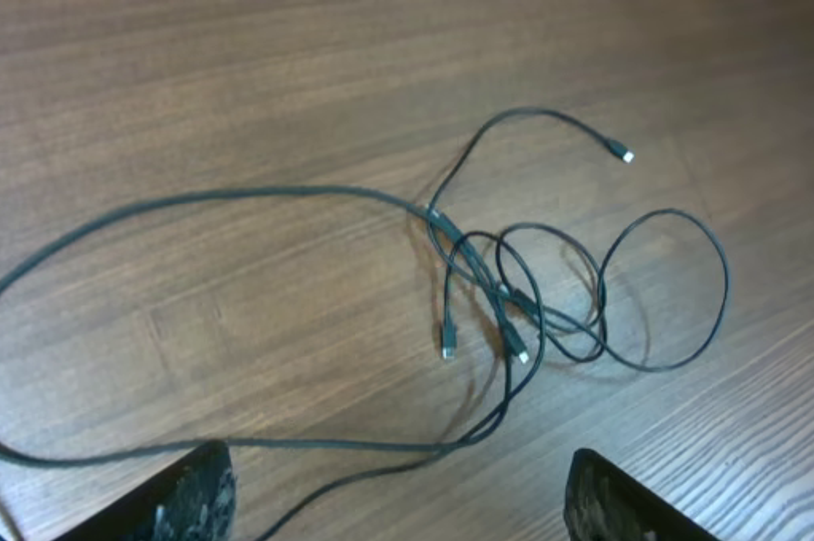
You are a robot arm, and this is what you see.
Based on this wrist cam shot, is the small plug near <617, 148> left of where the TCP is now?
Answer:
nope
